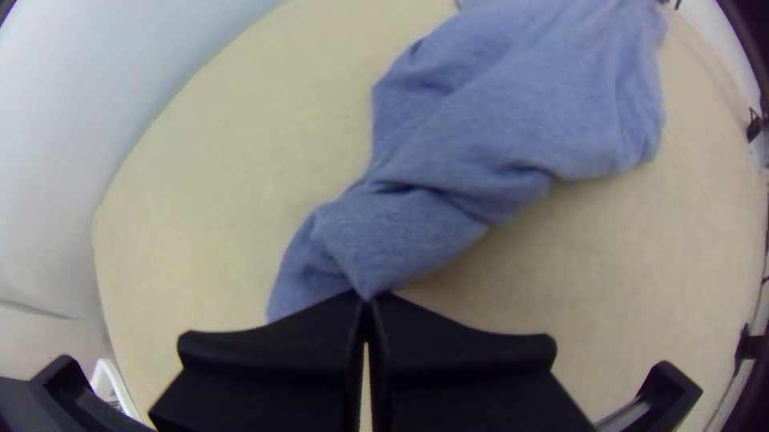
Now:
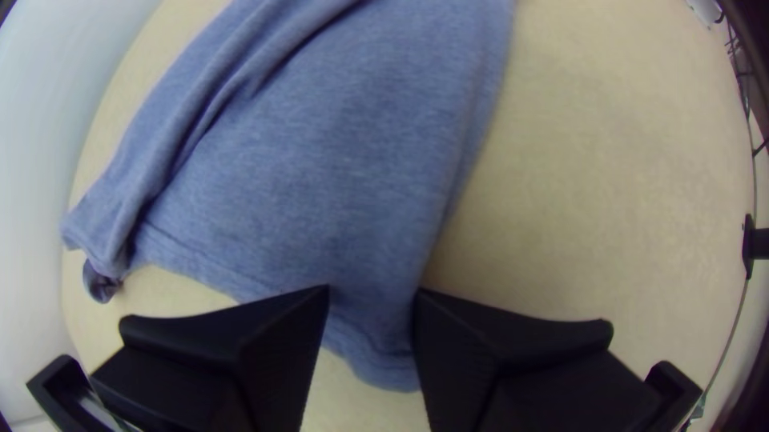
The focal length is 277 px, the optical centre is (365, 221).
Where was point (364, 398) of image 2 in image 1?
hidden
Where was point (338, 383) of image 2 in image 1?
hidden
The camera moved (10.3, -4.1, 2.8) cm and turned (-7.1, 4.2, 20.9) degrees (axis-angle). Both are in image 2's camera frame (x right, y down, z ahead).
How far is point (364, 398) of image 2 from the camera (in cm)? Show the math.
Match in image 1: hidden, so can't triangulate
Estimated depth ~ 11.3 cm
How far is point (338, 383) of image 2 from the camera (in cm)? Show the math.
Match in image 1: hidden, so can't triangulate
Estimated depth ~ 11.6 cm
